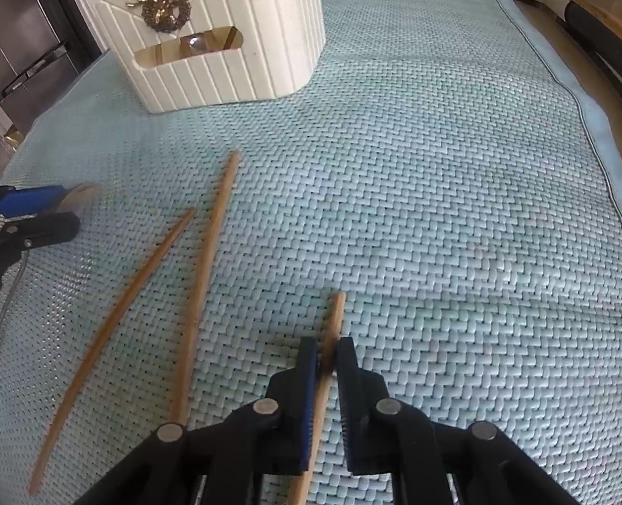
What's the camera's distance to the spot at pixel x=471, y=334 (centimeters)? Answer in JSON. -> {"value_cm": 12.0}
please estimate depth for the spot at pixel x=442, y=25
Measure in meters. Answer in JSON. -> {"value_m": 0.263}
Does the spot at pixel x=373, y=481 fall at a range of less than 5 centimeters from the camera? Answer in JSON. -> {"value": false}
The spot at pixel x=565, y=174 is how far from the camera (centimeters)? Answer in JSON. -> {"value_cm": 15.3}
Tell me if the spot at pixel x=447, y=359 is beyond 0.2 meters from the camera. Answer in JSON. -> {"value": false}
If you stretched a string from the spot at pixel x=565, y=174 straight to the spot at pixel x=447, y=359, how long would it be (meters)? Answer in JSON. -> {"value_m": 0.156}
